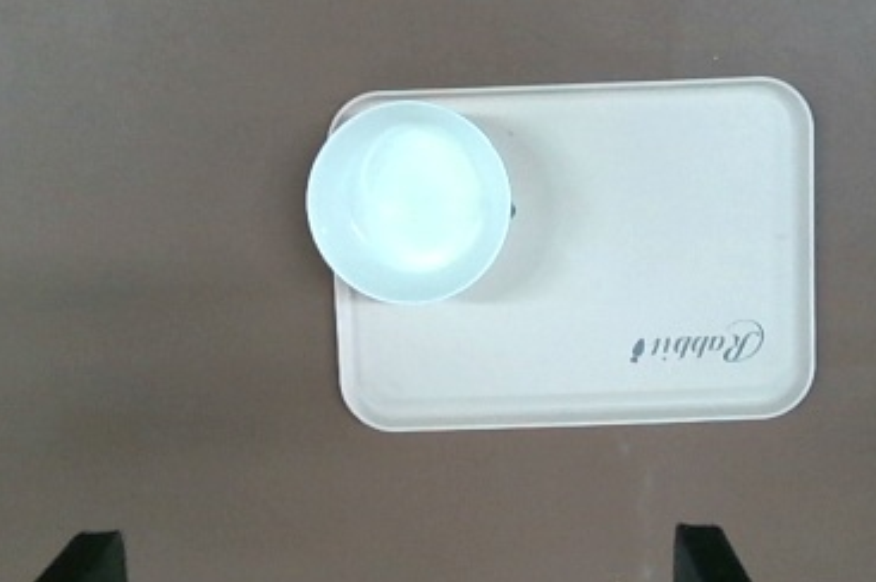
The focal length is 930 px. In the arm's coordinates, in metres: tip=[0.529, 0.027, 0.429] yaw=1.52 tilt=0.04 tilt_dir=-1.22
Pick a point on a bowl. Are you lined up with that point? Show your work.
Bowl: at (411, 211)
Where the gripper would land: (469, 229)
Gap right in the image ≈ -0.036 m
Gap up in the image ≈ 0.011 m
Image right, in the arm's axes = (cos(yaw), sin(yaw)) = (cos(1.52), sin(1.52)) = (0.051, 0.999)
Image up, in the arm's axes = (-sin(yaw), cos(yaw)) = (-0.999, 0.051)
Move = gap right × image right + gap up × image up = -0.036 × (0.051, 0.999) + 0.011 × (-0.999, 0.051) = (-0.013, -0.035) m
New position = tip + move = (0.529, 0.027) + (-0.013, -0.035) = (0.516, -0.008) m
Length of the move = √((-0.013)² + (-0.035)²) = 0.037 m
Lined up (within 0.02 m)? 0.037 ≥ 0.02, so no
